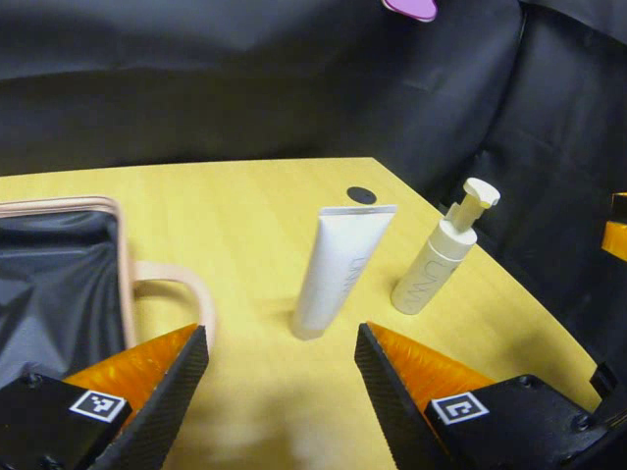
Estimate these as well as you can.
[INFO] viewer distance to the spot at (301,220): 43.8 centimeters
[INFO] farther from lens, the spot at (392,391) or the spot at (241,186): the spot at (241,186)
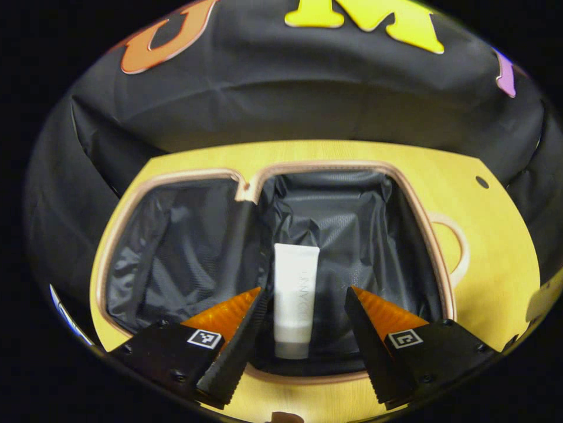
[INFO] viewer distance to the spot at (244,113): 33.7 centimeters
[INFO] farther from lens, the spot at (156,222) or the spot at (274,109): the spot at (274,109)
